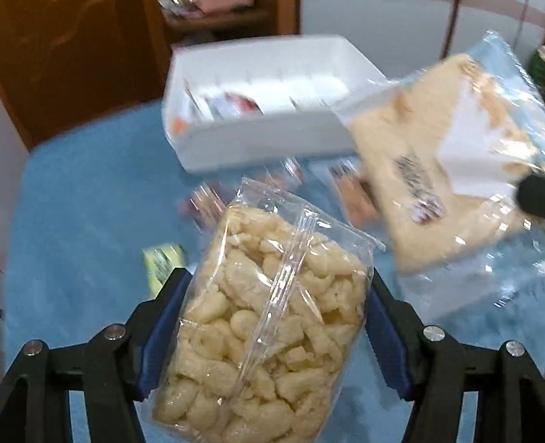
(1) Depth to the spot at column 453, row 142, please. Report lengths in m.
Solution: 0.125 m
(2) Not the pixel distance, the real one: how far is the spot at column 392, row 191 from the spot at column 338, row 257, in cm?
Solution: 6.6 cm
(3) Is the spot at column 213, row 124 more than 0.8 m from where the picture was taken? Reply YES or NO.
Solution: NO
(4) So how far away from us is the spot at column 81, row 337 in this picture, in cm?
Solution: 25.2 cm
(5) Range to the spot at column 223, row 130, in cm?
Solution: 33.5 cm
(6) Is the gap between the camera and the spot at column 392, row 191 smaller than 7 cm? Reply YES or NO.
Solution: NO
